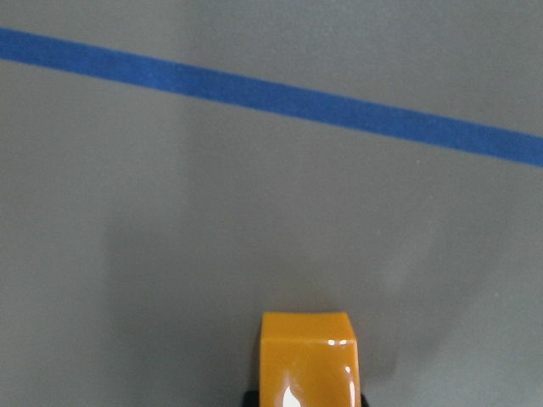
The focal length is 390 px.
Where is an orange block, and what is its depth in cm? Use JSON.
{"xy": [308, 349], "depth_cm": 12.7}
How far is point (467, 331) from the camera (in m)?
0.146
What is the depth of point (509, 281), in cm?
14.3
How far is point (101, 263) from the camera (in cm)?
14.1
